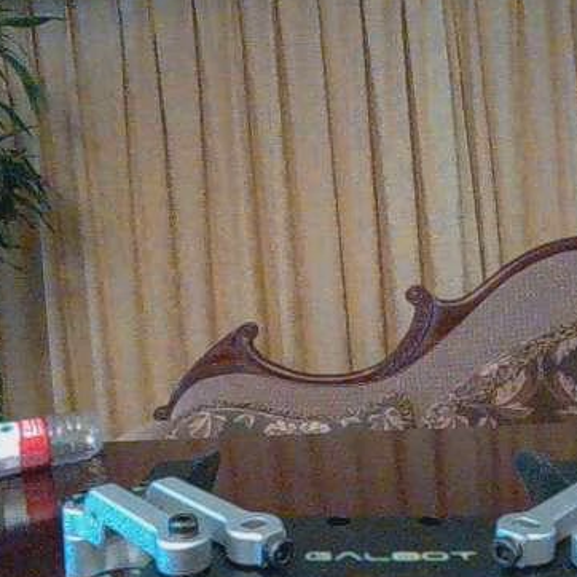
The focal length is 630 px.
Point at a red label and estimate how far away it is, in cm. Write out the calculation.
Position in the image: (35, 453)
Edge pixels: (35, 418), (35, 467)
Apparent size = 467 - 418 = 49 px
Physical size: about 5.8 cm
Distance from the camera = focal length * physical size / apparent size = 630 * 5.8 / 49 = 74.6 cm
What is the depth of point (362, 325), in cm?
251.8
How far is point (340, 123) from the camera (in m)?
2.472
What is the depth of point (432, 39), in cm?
236.5
